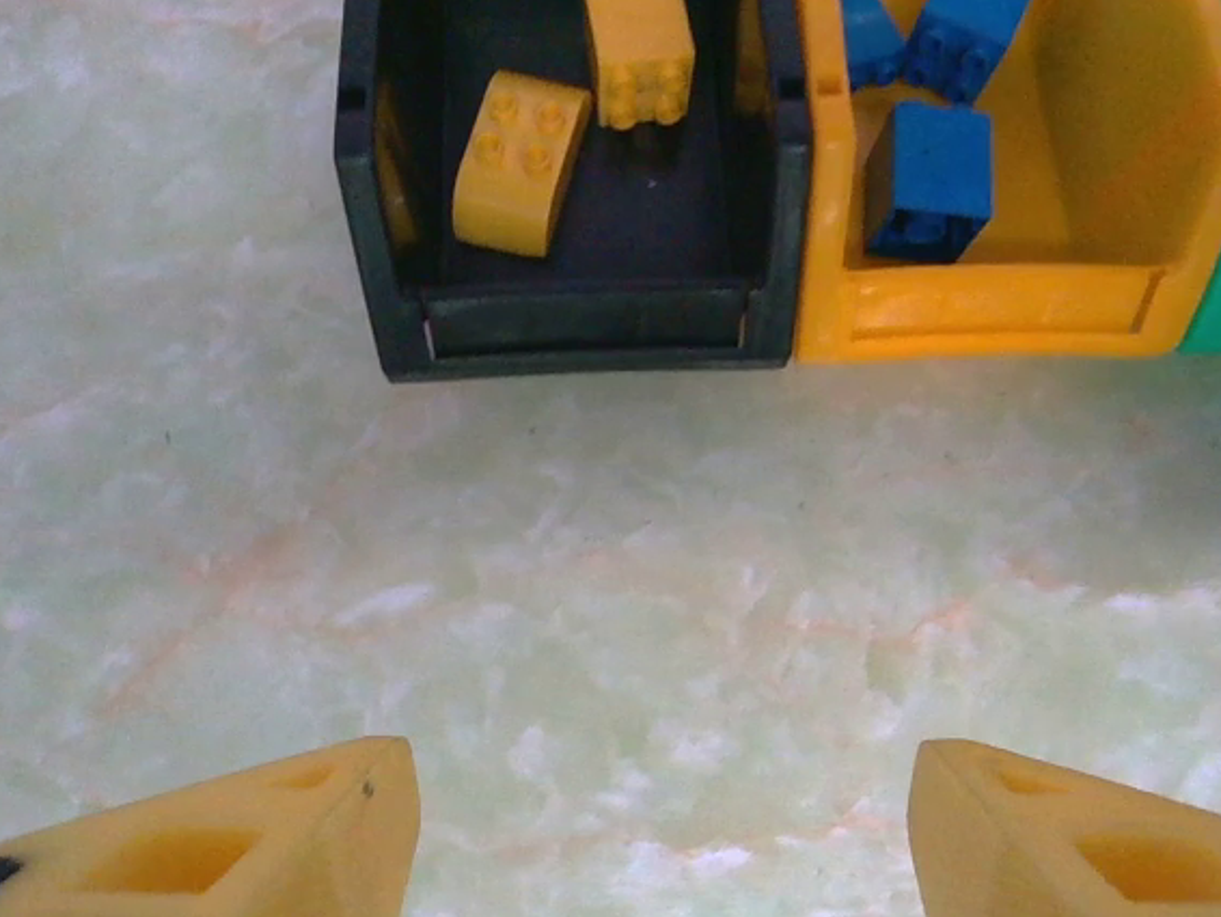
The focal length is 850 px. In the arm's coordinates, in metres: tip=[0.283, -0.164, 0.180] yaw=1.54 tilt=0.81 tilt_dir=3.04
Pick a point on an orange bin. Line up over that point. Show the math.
Orange bin: pixel (1120, 102)
Where the gripper would land: (623, 726)
Error right in the picture ≈ 0.151 m
Error up in the picture ≈ 0.191 m
Picture right, in the arm's axes = (cos(yaw), sin(yaw)) = (cos(1.54), sin(1.54)) = (0.031, 1.000)
Picture up, in the arm's axes = (-sin(yaw), cos(yaw)) = (-1.000, 0.031)
Move = error right * picture right + error up * picture up = 0.151 * (0.031, 1.000) + 0.191 * (-1.000, 0.031) = (-0.186, 0.157) m
Target = tip + move = (0.283, -0.164) + (-0.186, 0.157) = (0.097, -0.007) m
Length of the move = sqrt((-0.186)^2 + 0.157^2) = 0.243 m
Already lined up (within 0.02 m)? 0.243 >= 0.02, so no
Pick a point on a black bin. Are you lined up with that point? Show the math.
Black bin: pixel (676, 296)
Where the gripper would land: (623, 726)
Error right in the picture ≈ 0.010 m
Error up in the picture ≈ 0.116 m
Picture right, in the arm's axes = (cos(yaw), sin(yaw)) = (cos(1.54), sin(1.54)) = (0.031, 1.000)
Picture up, in the arm's axes = (-sin(yaw), cos(yaw)) = (-1.000, 0.031)
Move = error right * picture right + error up * picture up = 0.010 * (0.031, 1.000) + 0.116 * (-1.000, 0.031) = (-0.116, 0.014) m
Target = tip + move = (0.283, -0.164) + (-0.116, 0.014) = (0.167, -0.150) m
Length of the move = sqrt((-0.116)^2 + 0.014^2) = 0.117 m
Lined up (within 0.02 m)? 0.117 >= 0.02, so no
